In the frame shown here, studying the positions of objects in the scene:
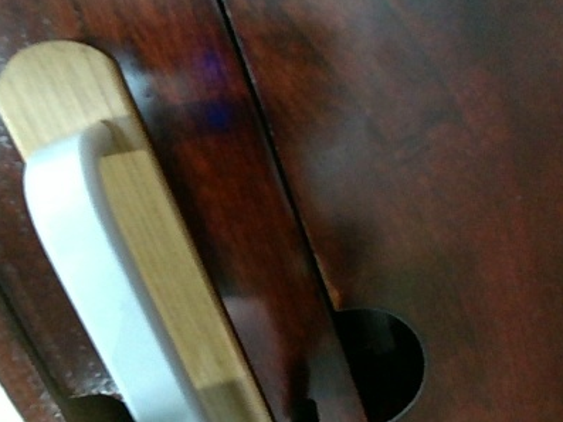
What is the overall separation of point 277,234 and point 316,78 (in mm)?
40

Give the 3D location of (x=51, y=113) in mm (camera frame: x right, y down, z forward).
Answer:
(-53, -22, 127)

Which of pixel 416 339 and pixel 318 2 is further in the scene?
pixel 416 339

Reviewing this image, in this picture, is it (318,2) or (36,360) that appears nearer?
(318,2)

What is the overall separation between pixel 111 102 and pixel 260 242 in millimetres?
50

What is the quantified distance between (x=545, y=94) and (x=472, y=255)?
0.044 metres

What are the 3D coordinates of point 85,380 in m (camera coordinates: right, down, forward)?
(-0.056, 0.048, 0.154)

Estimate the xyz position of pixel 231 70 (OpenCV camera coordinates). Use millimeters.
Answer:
(-12, -33, 129)

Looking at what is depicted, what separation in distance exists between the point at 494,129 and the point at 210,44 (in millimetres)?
72

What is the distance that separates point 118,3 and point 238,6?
0.027 metres

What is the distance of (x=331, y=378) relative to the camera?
15.6cm

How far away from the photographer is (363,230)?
143mm

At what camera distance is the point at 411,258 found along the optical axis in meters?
0.146

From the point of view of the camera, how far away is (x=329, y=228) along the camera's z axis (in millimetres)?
142

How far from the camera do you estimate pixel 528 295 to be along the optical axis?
15.2 centimetres

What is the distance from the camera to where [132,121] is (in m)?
0.128

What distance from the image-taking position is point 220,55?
12.8cm

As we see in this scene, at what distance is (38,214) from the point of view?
0.348 feet

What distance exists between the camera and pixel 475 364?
0.517ft

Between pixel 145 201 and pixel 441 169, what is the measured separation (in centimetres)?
7.4
